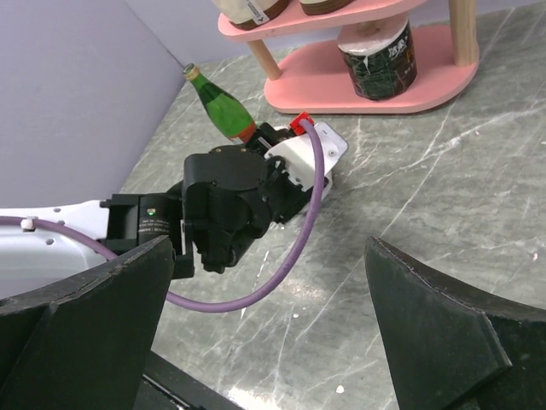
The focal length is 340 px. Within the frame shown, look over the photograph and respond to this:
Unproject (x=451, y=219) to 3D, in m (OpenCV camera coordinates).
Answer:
(0.218, 0.021, 0.423)

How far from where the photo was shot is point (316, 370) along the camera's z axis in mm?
412

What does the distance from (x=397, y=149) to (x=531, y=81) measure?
0.656 ft

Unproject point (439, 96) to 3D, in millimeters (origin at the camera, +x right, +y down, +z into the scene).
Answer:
(235, -158, 489)

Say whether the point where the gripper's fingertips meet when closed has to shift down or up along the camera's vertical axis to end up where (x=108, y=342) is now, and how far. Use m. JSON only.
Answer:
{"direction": "down", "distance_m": 0.021}

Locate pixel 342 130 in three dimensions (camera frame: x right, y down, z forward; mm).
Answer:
(110, -127, 584)

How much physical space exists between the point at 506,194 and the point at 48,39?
90.0 cm

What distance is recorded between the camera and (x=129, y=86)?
34.16 inches

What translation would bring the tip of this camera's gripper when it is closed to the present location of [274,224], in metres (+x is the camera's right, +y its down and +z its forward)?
(-0.004, 0.016, 0.406)

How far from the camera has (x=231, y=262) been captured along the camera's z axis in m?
0.330

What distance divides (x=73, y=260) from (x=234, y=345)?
278 mm

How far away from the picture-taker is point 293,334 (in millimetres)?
448

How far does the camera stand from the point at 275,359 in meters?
0.445

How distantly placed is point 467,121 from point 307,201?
278 mm

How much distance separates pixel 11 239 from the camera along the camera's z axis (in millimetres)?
264

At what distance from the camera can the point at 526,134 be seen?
430 mm

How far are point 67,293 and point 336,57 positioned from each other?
25.87 inches

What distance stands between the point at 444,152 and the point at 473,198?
0.274ft

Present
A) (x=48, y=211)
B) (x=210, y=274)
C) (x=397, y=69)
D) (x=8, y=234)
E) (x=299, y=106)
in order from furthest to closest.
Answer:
1. (x=299, y=106)
2. (x=210, y=274)
3. (x=397, y=69)
4. (x=48, y=211)
5. (x=8, y=234)

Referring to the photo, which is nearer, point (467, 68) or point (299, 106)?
point (467, 68)

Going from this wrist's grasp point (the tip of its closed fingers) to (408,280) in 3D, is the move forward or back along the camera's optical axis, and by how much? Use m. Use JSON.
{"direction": "back", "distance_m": 0.051}

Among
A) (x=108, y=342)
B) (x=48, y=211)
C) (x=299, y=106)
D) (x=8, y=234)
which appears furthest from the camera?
(x=299, y=106)

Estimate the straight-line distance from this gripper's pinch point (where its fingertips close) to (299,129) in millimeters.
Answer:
199

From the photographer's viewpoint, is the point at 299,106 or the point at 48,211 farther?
the point at 299,106

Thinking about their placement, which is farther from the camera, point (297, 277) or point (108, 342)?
point (297, 277)

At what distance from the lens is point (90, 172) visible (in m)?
0.811

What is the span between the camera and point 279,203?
1.218 ft
